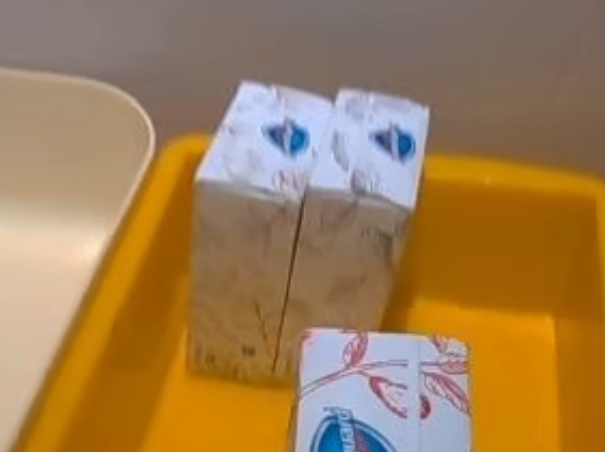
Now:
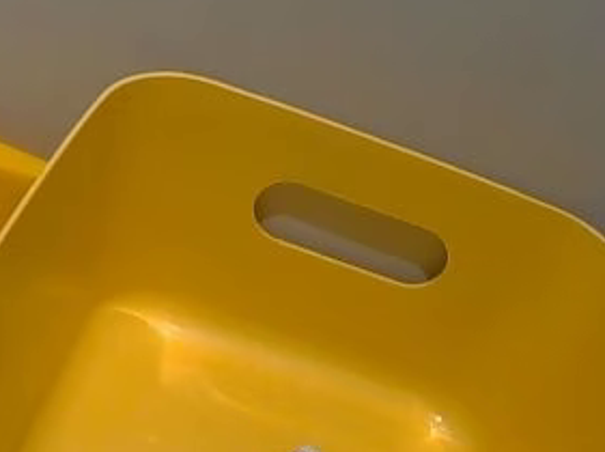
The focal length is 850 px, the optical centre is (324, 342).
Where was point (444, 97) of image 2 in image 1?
out of view
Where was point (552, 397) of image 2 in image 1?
out of view
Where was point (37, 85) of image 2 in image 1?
[562, 105]
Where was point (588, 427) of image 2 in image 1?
out of view
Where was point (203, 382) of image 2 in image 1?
out of view
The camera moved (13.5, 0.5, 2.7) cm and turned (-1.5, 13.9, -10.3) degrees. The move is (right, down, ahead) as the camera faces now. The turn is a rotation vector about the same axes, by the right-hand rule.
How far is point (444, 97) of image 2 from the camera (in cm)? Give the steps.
Same point in image 1: out of view, so can't triangulate
Estimated depth ≈ 29.9 cm
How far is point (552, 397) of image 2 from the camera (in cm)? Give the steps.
Same point in image 1: out of view, so can't triangulate
Estimated depth ≈ 34.4 cm
